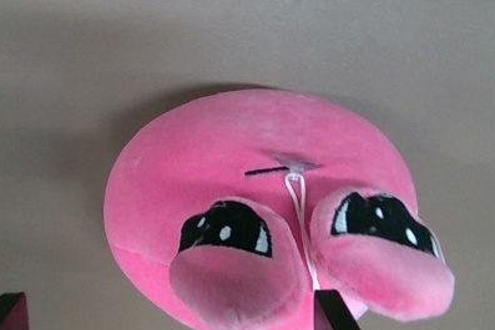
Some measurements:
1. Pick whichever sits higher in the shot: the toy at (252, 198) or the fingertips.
The toy at (252, 198)
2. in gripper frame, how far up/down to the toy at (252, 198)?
Up: 0.8 inches
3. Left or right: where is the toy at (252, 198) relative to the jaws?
Right
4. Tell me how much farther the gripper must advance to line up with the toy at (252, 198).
Approximately 2.0 inches
